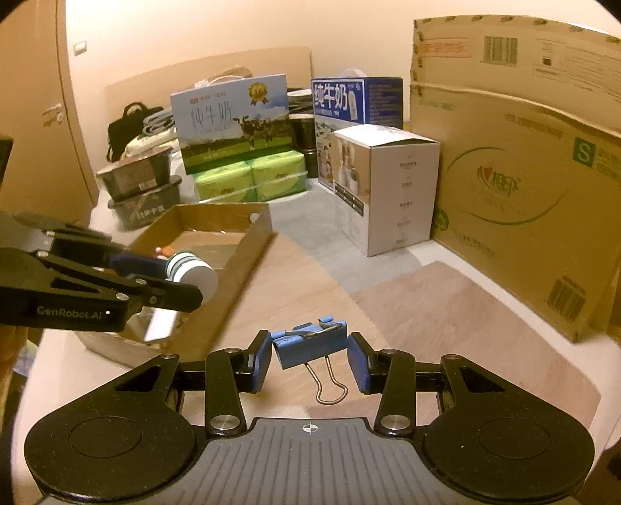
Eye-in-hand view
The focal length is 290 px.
Question: Based on this photo, what's the distance between point column 186, row 55 and point column 368, row 310, in cm? Roughly is fine. Leave out the unit.
Answer: 175

Question: Is point column 429, row 166 further back in the scene than point column 120, row 103? Answer yes or no.
Answer: no

Question: What's the distance to point column 182, row 358 from the camera position, in cm? Roughly is fine. Leave out the unit.
Answer: 27

Question: Which is further off, point column 368, row 310 or point column 220, row 246?
Answer: point column 220, row 246

